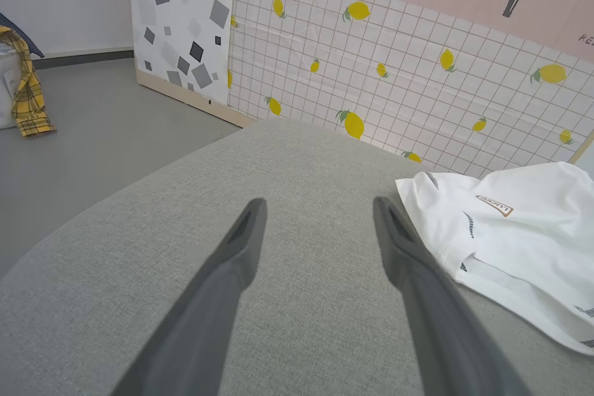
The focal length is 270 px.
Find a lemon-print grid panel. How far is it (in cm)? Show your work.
Pixel: (426, 81)
Endpoints: (231, 33), (590, 131)
Apparent span = √((590 − 231)² + (131 − 33)²) = 372 px
True span ≈ 122.5 cm
Depth = focal length × true span / apparent span = 270 × 122.5 / 372 = 88.9 cm
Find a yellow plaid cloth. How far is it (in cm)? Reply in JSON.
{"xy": [22, 81], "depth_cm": 83.5}
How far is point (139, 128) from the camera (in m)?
1.065
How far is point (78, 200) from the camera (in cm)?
73.0
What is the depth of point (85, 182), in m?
0.784
